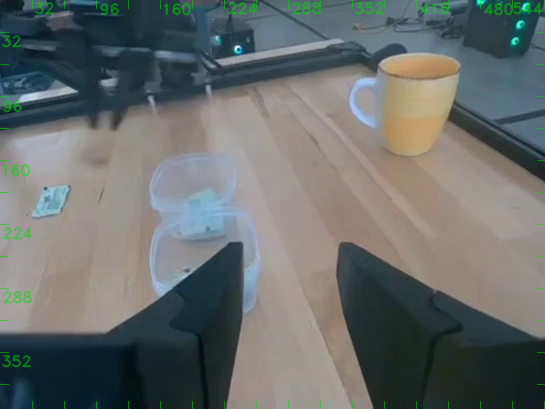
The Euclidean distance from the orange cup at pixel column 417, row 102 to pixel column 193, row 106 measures 41 centimetres.
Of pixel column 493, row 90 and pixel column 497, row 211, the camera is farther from pixel column 493, row 90.
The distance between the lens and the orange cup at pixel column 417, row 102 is 42 centimetres.
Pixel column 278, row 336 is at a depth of 28 centimetres.
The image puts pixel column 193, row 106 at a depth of 67 centimetres.
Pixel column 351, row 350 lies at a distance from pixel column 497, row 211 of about 23 centimetres.
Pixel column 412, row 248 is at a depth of 35 centimetres.
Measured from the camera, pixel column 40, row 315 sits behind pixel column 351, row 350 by 4 centimetres.
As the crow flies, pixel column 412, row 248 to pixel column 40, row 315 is 34 centimetres.
